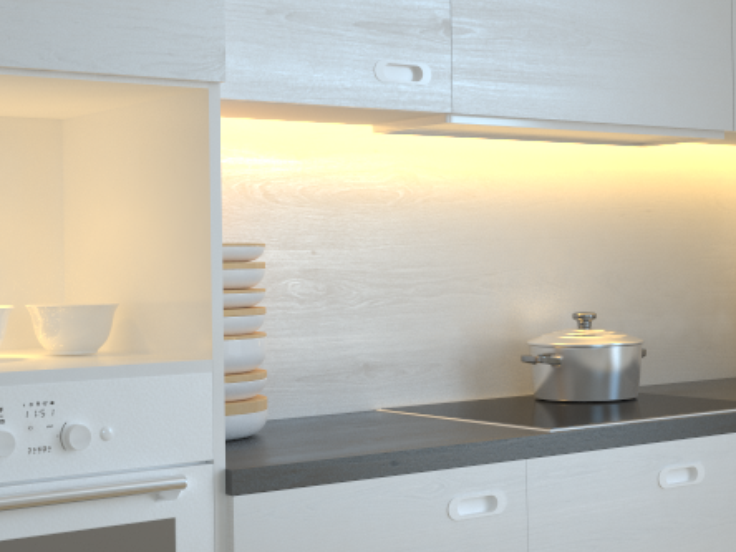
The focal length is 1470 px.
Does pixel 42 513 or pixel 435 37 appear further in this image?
pixel 435 37

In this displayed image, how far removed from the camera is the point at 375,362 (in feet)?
10.4

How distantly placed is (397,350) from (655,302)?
0.81m

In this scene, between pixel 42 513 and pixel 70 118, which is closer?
pixel 42 513

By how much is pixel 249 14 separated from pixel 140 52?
0.38 meters

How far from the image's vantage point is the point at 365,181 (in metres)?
3.15

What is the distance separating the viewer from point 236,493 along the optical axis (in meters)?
2.30

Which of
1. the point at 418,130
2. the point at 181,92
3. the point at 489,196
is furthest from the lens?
the point at 489,196

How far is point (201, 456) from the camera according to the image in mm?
2285

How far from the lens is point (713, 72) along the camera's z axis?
3.21 m

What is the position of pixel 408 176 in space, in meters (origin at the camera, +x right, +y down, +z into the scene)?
(0.09, -0.22, 3.22)

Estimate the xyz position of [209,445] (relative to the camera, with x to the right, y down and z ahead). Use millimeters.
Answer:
(-243, 261, 2294)

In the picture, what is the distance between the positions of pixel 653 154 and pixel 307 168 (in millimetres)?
1029

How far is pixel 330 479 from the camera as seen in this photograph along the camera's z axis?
7.86ft

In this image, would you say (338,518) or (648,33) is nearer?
(338,518)

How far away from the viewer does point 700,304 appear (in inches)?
147

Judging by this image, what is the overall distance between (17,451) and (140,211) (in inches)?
20.9

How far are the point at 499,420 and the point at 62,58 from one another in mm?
1175

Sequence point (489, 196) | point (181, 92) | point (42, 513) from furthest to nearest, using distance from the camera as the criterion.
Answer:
point (489, 196)
point (181, 92)
point (42, 513)

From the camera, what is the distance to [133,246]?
2520mm

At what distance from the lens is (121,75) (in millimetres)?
2198

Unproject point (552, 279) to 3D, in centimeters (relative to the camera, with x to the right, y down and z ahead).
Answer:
(44, 1, 345)

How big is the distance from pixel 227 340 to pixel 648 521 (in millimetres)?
885
